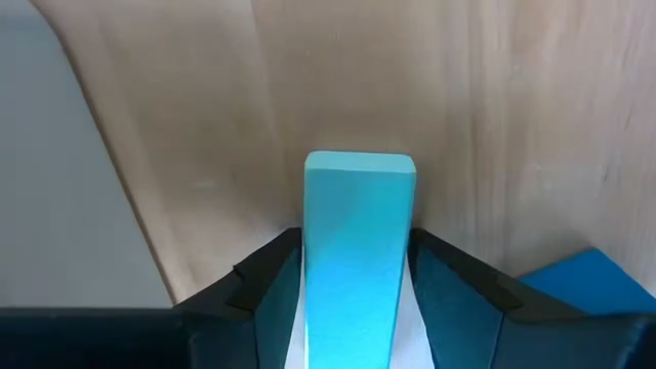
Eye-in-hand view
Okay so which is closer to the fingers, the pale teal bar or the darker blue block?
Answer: the pale teal bar
